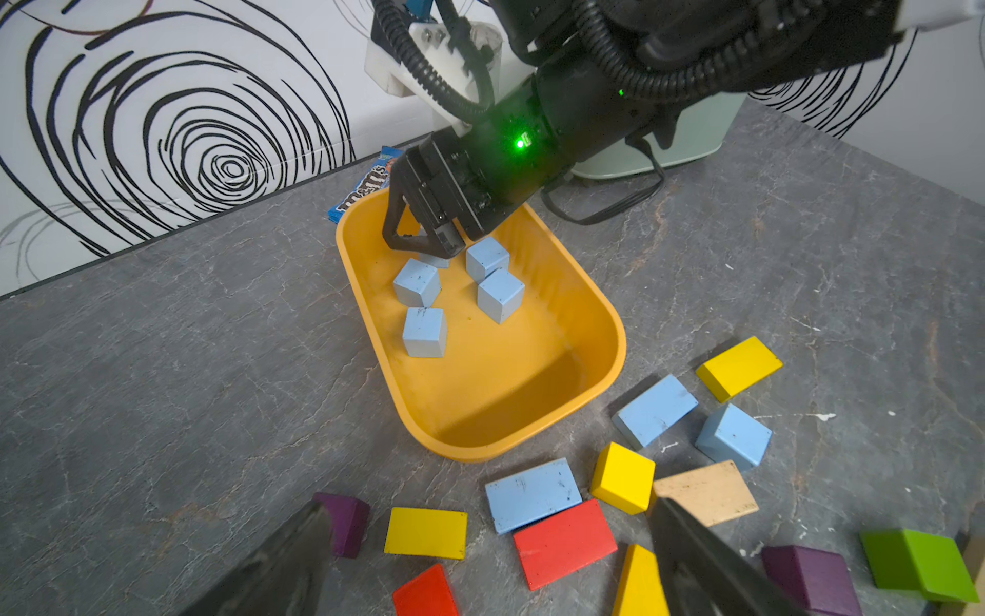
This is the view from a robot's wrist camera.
- the yellow tray at <479, 453> L-R distance from jaws (cm; count right as positive): -0.6
